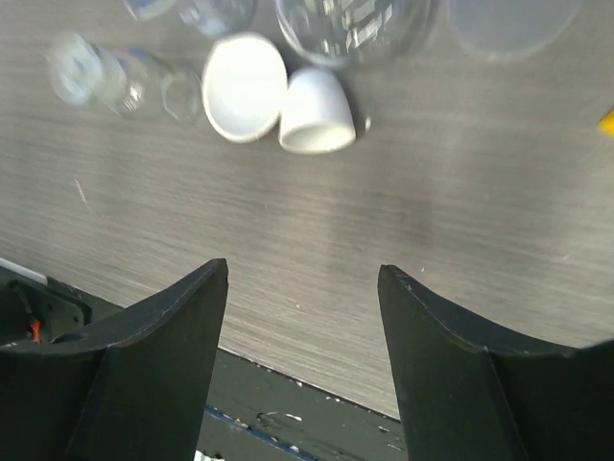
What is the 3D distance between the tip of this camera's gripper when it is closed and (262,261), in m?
0.135

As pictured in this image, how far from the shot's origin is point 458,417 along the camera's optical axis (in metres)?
0.073

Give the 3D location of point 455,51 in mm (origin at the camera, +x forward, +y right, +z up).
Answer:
(209, 82, 100)

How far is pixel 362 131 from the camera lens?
0.237m

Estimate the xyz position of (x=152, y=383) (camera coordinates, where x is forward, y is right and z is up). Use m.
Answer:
(0.080, -0.034, -0.033)

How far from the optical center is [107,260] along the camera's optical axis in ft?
1.152

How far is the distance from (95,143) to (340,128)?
241 mm

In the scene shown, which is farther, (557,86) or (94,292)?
(94,292)

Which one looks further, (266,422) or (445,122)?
(266,422)

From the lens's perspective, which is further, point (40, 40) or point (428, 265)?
point (40, 40)

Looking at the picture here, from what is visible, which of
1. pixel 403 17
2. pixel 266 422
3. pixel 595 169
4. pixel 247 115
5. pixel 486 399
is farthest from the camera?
pixel 266 422

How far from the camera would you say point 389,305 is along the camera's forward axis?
0.130m

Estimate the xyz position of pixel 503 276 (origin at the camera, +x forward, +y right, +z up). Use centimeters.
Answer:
(21.5, 11.2, -2.7)

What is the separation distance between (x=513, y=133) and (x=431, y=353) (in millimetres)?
164

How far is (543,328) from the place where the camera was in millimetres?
211

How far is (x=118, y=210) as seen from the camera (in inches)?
13.21

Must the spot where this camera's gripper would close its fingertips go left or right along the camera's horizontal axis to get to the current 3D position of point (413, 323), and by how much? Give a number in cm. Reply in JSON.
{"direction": "right", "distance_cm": 3.1}

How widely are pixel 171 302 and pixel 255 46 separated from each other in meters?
0.190

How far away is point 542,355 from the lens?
1.86 inches

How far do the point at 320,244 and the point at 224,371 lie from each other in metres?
0.142

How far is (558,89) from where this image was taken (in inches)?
7.57

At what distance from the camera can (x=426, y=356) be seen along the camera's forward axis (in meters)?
0.091

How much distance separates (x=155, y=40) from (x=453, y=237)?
265 mm

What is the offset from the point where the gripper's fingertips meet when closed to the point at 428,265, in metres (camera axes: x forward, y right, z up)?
(0.083, 0.077, -0.004)

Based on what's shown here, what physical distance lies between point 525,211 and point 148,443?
207 mm

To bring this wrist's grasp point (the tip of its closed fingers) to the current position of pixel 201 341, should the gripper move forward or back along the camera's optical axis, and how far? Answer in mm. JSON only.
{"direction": "back", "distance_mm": 33}

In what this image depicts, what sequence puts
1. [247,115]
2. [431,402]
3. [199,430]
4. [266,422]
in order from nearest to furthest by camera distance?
[431,402] → [199,430] → [247,115] → [266,422]
